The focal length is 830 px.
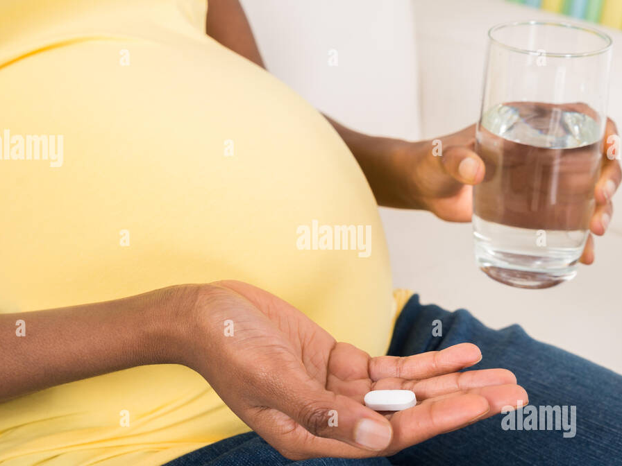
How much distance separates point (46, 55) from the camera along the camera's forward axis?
65cm

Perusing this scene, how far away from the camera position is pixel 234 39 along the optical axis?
908mm

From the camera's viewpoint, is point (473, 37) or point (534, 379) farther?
point (473, 37)

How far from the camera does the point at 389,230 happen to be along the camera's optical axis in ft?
3.94

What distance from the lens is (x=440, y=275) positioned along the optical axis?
1.10 meters

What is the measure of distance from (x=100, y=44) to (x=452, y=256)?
627 mm

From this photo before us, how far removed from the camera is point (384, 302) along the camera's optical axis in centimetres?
75

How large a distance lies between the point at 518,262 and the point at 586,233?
7 centimetres

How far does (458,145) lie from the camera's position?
794 mm

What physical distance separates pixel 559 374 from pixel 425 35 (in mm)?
728

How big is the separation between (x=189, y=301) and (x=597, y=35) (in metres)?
0.41

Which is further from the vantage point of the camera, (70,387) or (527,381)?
(527,381)

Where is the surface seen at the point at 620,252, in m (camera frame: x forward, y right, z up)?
(1.15, 0.44, -0.03)

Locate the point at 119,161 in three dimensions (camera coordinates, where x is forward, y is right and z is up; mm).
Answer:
(615, -140, 52)

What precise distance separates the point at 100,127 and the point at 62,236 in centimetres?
9

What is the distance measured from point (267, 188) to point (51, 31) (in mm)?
210

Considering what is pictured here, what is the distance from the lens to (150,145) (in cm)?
62

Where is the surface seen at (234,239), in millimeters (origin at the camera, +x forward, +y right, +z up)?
(637, -58, -5)

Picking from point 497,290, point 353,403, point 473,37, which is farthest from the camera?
point 473,37

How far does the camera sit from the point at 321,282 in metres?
0.67

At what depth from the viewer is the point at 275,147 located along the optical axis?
2.20 ft

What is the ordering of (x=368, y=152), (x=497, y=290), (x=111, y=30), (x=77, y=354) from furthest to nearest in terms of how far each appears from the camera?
(x=497, y=290) → (x=368, y=152) → (x=111, y=30) → (x=77, y=354)

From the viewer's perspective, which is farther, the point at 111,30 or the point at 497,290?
the point at 497,290
